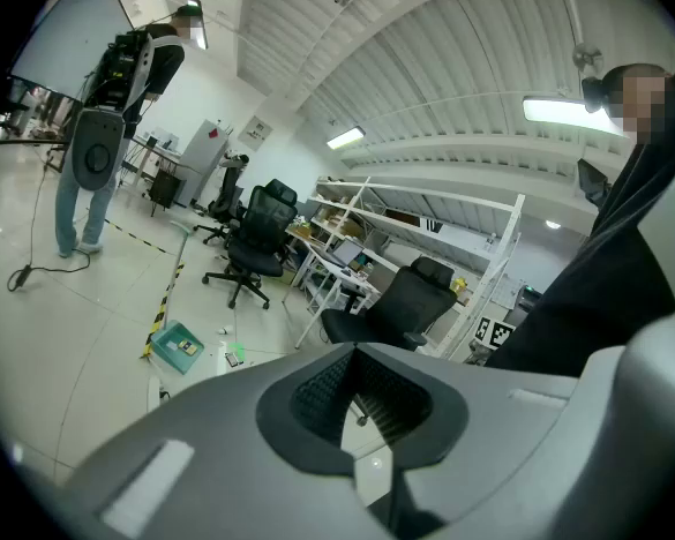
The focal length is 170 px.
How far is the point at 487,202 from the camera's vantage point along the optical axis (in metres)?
1.052

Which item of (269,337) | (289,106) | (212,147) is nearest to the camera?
(269,337)

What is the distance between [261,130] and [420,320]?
4182 millimetres

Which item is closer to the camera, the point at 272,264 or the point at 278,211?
the point at 272,264

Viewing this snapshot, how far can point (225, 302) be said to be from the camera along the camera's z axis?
1375 mm

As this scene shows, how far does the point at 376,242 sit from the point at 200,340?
3.691m

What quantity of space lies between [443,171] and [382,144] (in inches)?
49.69

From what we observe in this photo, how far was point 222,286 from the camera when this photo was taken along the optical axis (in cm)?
152.8

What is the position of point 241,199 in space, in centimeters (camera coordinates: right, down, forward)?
(-199.4, -144.0, 321.9)

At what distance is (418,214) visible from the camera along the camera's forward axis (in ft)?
7.286

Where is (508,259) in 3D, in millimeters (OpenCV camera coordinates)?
(1591, -84, 1206)

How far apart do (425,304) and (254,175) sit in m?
3.772

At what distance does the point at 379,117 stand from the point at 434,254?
224.9 cm

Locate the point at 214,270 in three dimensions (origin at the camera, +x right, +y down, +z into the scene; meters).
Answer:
(-1.309, 0.017, 1.658)

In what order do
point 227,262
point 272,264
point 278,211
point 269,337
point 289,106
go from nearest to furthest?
1. point 269,337
2. point 272,264
3. point 278,211
4. point 227,262
5. point 289,106

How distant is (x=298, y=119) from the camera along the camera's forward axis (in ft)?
9.957

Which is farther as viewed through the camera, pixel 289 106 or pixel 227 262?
pixel 289 106

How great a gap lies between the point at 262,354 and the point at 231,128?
12.807 ft

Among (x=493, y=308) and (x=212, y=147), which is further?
(x=212, y=147)

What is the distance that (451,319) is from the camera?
82.98 inches

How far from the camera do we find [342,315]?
1.197 m

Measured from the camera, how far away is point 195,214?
266.4 centimetres

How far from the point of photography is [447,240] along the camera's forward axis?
1288 mm
